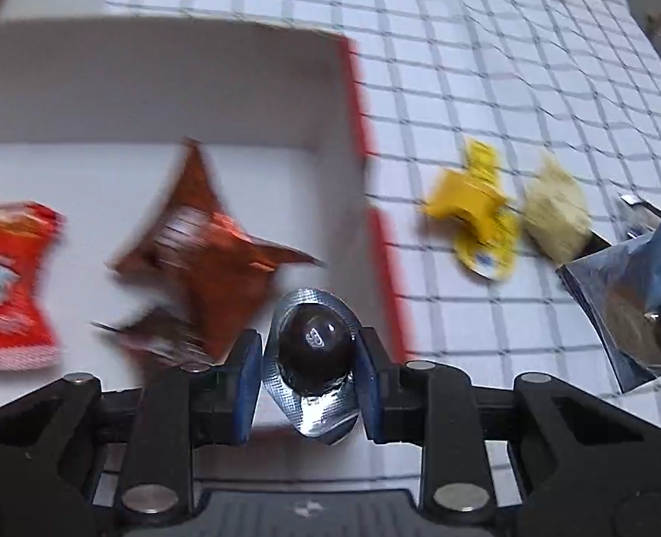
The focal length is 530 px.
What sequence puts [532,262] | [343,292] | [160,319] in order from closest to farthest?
[160,319] < [343,292] < [532,262]

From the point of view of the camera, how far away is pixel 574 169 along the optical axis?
43.6cm

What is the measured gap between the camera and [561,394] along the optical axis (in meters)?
0.093

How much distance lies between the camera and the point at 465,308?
34.9 cm

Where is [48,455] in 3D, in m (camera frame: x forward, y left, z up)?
(0.066, 0.041, -0.028)

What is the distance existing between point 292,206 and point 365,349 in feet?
0.756

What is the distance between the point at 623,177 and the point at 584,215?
137 mm

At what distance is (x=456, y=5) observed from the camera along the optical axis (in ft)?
1.638

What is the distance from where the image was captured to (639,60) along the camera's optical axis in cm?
56.5

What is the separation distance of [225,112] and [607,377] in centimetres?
32.9

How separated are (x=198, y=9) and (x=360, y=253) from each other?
311 mm

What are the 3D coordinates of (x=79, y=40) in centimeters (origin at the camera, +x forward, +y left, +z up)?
(26.3, 14.6, 13.0)

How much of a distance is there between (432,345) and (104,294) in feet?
0.671

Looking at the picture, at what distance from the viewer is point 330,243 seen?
1.074 feet

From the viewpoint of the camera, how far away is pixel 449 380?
0.103m

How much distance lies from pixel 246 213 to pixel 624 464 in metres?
0.303

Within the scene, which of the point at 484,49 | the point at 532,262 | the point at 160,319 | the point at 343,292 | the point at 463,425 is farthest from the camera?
the point at 484,49

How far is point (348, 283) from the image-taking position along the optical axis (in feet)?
0.916

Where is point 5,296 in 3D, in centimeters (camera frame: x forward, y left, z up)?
(24.6, 17.3, -1.9)

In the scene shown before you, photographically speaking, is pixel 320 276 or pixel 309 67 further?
pixel 320 276

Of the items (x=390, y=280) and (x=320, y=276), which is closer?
(x=390, y=280)

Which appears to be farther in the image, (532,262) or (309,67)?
(532,262)

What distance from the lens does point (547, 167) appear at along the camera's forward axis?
38.2 cm
